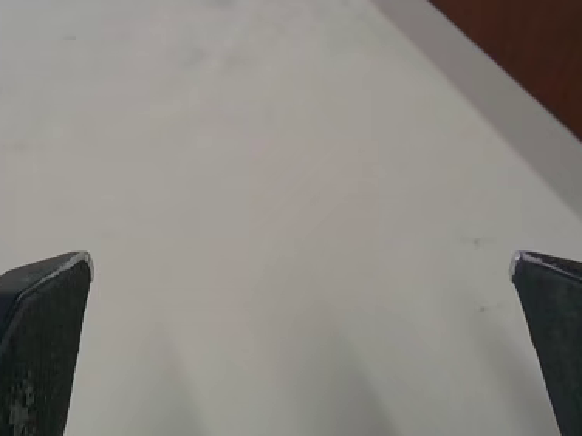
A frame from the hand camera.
[INFO] the surface at (547,84) range from camera: 202 mm
[INFO] the surface at (262,104) behind the surface at (65,258) (depth): 118 mm
[INFO] depth reading for the surface at (380,19): 243 mm
[INFO] the surface at (232,387) distance from lens: 139 mm
[INFO] more distant: the surface at (575,231) or the surface at (206,71): The surface at (206,71)
